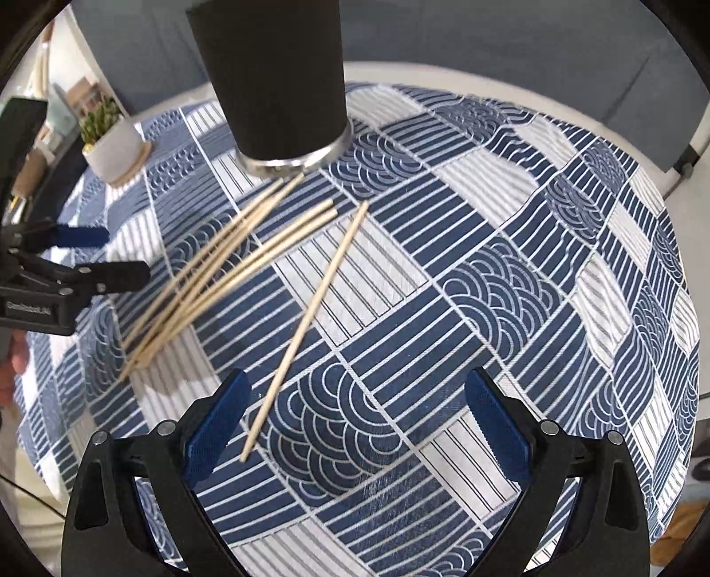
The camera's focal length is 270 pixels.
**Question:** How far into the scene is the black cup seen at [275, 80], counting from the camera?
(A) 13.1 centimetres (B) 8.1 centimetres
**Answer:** A

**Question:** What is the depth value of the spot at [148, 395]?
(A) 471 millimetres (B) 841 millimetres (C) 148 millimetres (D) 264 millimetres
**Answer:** C

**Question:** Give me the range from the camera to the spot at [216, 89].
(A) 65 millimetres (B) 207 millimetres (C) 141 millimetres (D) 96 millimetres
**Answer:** C

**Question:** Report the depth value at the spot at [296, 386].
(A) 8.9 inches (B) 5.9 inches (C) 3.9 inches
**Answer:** B

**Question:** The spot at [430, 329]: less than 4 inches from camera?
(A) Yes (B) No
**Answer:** B

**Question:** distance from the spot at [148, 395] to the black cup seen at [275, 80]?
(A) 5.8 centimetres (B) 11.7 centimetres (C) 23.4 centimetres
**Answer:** C

